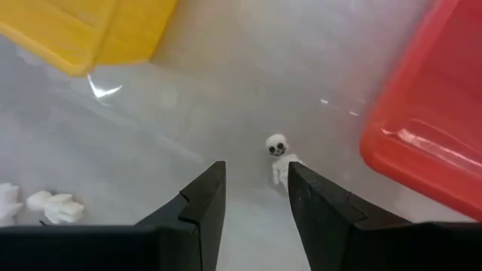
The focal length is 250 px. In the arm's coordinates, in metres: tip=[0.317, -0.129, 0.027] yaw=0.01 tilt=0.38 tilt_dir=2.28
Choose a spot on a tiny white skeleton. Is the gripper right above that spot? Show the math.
Tiny white skeleton: at (276, 142)
Spot straight below the gripper: (273, 163)
Error right in the picture: about 0.002 m
Error up in the picture: about 0.013 m
Picture right, in the arm's axes = (cos(yaw), sin(yaw)) = (cos(0.01), sin(0.01)) = (1.000, 0.010)
Picture up, in the arm's axes = (-sin(yaw), cos(yaw)) = (-0.010, 1.000)
Move = error right * picture right + error up * picture up = 0.002 * (1.000, 0.010) + 0.013 * (-0.010, 1.000) = (0.002, 0.013) m
Target = tip + move = (0.317, -0.129) + (0.002, 0.013) = (0.319, -0.116) m
Length of the move = sqrt(0.002^2 + 0.013^2) = 0.013 m
Lined up (within 0.02 m)? 0.013 < 0.02, so yes
